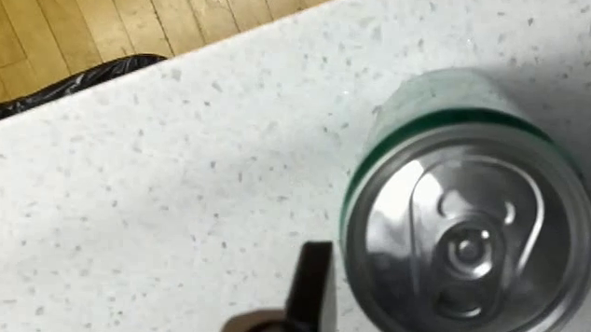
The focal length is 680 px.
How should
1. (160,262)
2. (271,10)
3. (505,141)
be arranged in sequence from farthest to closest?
(271,10)
(160,262)
(505,141)

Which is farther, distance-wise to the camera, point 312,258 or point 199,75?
point 199,75

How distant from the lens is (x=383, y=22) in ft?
0.771

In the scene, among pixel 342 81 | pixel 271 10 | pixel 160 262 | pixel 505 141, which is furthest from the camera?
pixel 271 10

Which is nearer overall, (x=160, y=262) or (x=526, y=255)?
(x=526, y=255)

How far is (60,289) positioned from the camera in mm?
276

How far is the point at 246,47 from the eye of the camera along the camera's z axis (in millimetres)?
245

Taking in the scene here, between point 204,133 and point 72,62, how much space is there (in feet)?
3.386

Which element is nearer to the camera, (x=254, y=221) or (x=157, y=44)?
(x=254, y=221)

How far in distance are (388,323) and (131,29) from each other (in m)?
1.097

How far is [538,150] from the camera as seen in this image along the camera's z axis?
0.460 feet

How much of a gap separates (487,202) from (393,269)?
0.026m

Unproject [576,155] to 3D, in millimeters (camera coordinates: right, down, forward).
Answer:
(100, -4, 234)

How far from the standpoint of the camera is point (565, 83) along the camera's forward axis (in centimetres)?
22.9

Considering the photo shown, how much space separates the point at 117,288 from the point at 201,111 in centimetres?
7.7

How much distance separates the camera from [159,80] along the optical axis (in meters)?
0.252

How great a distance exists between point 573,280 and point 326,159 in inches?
4.71

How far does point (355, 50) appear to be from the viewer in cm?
23.8

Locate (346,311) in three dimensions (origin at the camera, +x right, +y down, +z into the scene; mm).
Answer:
(19, 56, 258)

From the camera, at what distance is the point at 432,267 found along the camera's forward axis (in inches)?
5.79

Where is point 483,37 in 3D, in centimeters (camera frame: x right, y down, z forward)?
(6.4, -4.4, 23.0)

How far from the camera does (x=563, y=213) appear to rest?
0.140 metres

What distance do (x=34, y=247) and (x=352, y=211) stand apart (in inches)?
6.51
